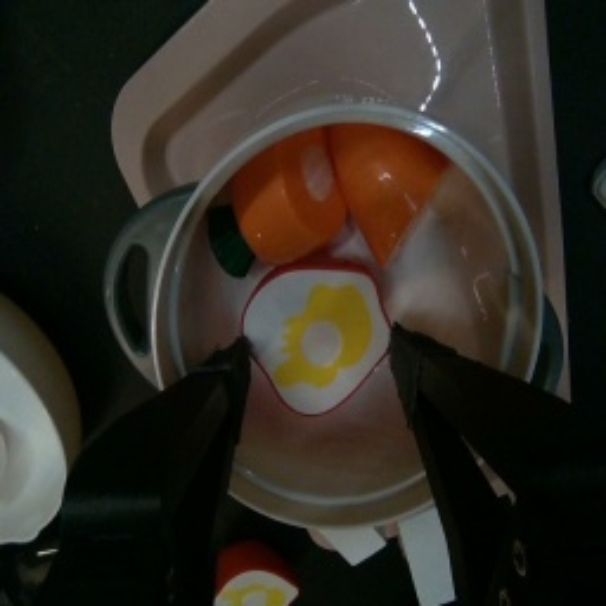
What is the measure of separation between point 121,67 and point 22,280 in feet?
0.297

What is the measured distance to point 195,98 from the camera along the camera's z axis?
0.144 m

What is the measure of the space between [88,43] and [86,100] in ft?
0.051

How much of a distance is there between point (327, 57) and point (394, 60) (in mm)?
26

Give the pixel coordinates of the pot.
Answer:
(486, 240)

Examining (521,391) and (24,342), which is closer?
(521,391)

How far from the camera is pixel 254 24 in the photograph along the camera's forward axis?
13.5 cm

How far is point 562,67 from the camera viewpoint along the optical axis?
0.145 m

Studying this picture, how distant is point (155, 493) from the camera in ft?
0.227

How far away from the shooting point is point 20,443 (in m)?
0.196

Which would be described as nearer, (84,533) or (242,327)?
(84,533)

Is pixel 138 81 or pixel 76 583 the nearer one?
pixel 76 583

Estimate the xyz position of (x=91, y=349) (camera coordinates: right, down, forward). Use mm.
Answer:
(-107, 18, 185)

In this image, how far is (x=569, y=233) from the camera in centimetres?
16.9

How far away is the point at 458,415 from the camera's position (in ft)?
0.315

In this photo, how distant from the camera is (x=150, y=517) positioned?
0.227 feet

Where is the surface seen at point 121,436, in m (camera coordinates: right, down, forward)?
(-0.039, 0.022, 0.079)

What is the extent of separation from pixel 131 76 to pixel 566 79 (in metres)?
0.172
